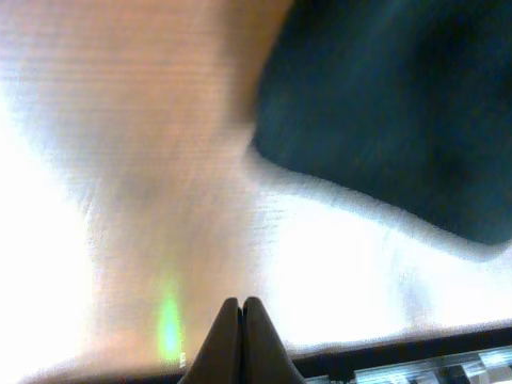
> What's the planar correction from the current tool axis to the black fabric at (421, 97), in inches?
right 1.7in, up 2.2in
